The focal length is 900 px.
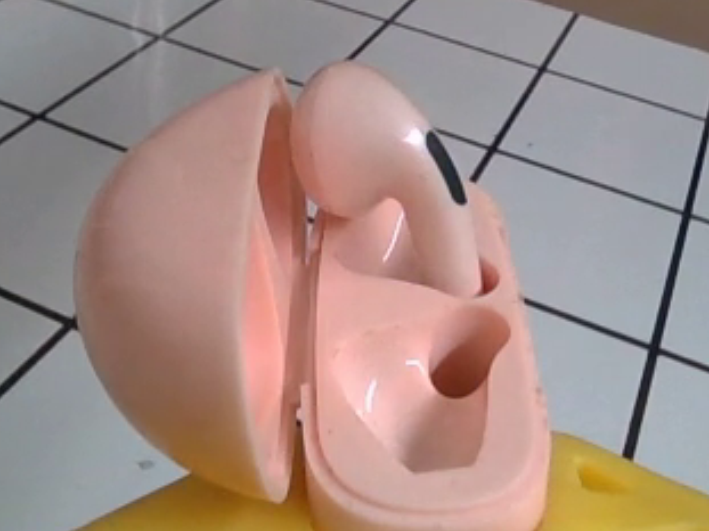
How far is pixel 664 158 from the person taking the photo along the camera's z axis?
1.528 ft

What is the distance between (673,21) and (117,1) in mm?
386

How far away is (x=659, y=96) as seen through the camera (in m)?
0.515

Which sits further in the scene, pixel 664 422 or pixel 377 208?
pixel 664 422

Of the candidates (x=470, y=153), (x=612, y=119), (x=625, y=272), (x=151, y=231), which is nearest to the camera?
(x=151, y=231)

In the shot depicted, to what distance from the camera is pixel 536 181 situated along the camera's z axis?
17.19 inches

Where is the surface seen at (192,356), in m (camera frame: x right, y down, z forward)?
(-0.011, 0.006, 0.065)

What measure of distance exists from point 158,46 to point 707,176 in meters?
0.304

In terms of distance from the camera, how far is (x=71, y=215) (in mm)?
383

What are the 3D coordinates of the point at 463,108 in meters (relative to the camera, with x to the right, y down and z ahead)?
(0.060, -0.086, 0.483)

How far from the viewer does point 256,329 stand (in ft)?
0.224

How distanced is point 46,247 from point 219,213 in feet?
1.043

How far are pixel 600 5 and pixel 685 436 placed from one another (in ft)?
1.342

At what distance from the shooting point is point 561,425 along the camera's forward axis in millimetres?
326

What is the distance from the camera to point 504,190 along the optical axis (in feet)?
1.407

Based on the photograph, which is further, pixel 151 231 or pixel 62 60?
pixel 62 60

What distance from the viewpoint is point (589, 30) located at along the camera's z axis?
0.572 metres

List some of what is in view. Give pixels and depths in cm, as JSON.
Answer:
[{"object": "seated bud", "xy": [368, 158], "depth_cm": 8.4}, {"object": "open pink case", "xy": [384, 488], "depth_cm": 7.1}]
